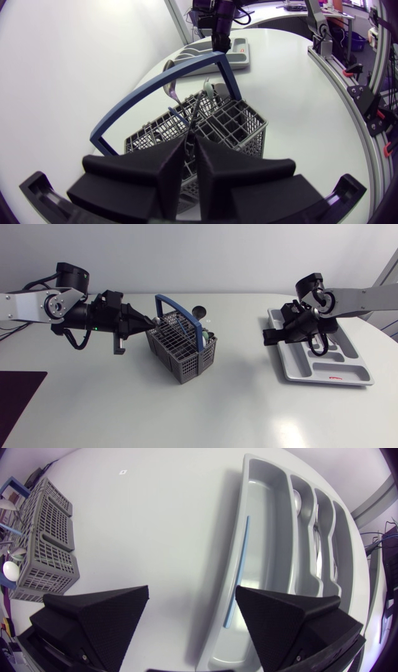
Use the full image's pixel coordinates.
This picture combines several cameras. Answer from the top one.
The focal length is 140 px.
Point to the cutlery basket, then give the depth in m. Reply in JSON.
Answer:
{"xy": [239, 127], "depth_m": 0.182}

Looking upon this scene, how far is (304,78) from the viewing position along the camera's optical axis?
340 millimetres

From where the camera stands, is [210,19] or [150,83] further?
[210,19]

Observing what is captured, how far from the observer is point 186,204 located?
7.90 inches

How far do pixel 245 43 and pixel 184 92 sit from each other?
42.2cm

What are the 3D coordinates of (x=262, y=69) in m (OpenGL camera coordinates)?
(0.247, 0.112, -0.450)

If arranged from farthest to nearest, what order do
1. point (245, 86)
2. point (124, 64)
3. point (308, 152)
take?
point (124, 64)
point (245, 86)
point (308, 152)

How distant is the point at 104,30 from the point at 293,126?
2.924 feet

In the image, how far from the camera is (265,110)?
0.328 meters

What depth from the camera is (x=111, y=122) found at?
0.471 feet

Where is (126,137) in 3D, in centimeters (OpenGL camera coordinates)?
(-23.9, -12.8, -45.6)

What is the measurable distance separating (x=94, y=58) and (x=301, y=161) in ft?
2.726

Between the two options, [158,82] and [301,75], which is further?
[301,75]

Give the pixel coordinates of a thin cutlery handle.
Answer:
(195, 110)

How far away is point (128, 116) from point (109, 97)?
17.5cm

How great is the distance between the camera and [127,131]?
47.8cm

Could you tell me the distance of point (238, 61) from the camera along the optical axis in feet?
1.774

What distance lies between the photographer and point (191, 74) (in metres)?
0.587

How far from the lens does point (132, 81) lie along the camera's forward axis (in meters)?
0.768
